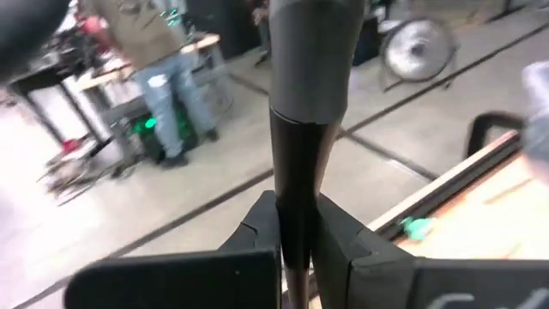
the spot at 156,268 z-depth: 0.1 feet
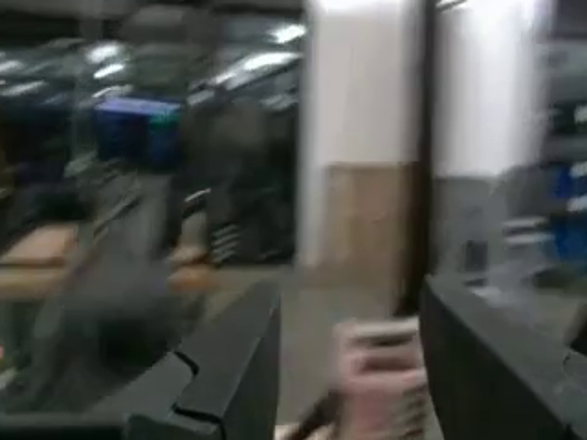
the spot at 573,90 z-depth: 14.4 feet
